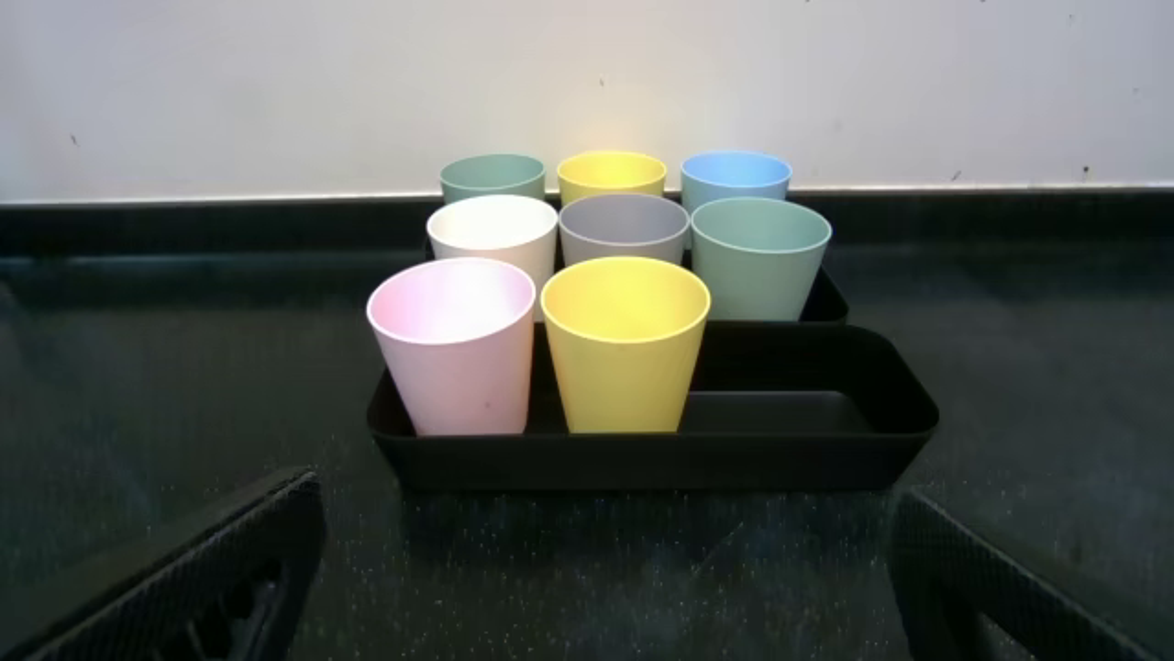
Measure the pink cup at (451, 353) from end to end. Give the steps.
Physical span ≈ 8.4 cm
Edges: (451, 259), (451, 434)
Span in pixels = 434 − 259 = 175 px
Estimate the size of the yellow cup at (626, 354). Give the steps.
Physical span ≈ 8.5 cm
Edges: (624, 257), (628, 430)
Span in pixels = √((628 − 624)² + (430 − 257)²) = 173 px
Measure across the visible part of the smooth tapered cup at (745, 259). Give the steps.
Physical span ≈ 6.7 cm
Edges: (694, 259), (820, 259)
Span in pixels = 820 − 694 = 126 px
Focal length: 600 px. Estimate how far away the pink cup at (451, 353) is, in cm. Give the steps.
Depth = focal length × physical span ÷ span in pixels = 600 × 8.4 ÷ 175 = 28.8 cm
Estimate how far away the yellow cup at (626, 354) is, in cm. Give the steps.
Depth = focal length × physical span ÷ span in pixels = 600 × 8.5 ÷ 173 = 29.5 cm
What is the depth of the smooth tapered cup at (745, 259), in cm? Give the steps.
Depth = focal length × physical span ÷ span in pixels = 600 × 6.7 ÷ 126 = 31.9 cm
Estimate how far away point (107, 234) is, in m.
0.493
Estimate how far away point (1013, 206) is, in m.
0.474
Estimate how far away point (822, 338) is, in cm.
31.8
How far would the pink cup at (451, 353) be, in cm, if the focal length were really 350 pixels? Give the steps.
Depth = focal length × physical span ÷ span in pixels = 350 × 8.4 ÷ 175 = 16.8 cm
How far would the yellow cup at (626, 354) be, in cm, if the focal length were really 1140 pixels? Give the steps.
Depth = focal length × physical span ÷ span in pixels = 1140 × 8.5 ÷ 173 = 56.0 cm
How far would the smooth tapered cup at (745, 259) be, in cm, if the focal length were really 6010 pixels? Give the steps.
Depth = focal length × physical span ÷ span in pixels = 6010 × 6.7 ÷ 126 = 319.6 cm
